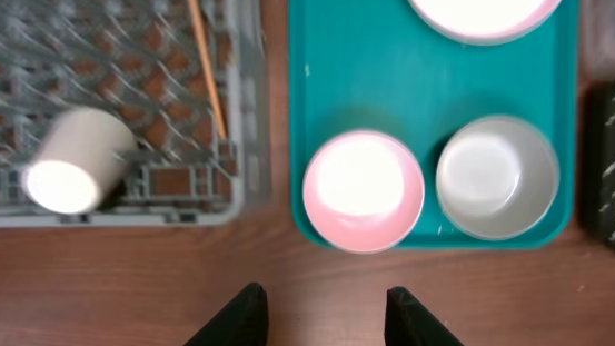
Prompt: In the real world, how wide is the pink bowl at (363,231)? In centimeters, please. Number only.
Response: 12.1

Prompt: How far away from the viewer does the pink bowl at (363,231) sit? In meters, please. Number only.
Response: 0.376

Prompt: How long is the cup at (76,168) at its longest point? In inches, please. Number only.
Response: 4.0

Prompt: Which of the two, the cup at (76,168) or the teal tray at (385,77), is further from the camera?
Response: teal tray

